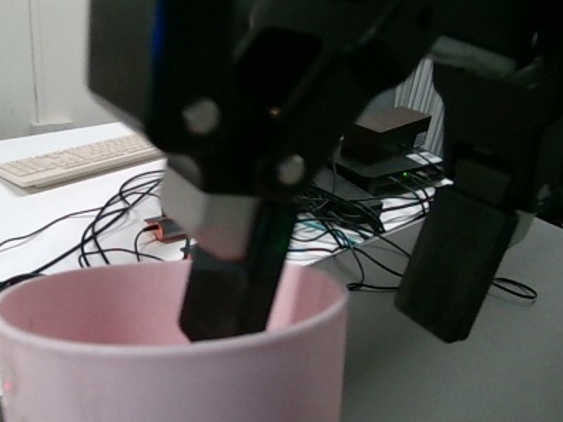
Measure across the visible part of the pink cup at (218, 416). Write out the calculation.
True size: about 5.9 cm
Edges: (4, 416), (338, 416)
Size in the image = 338 - 4 = 334 px
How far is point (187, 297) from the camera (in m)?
0.131
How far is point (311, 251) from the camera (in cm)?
89.3
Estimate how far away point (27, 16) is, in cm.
211.0
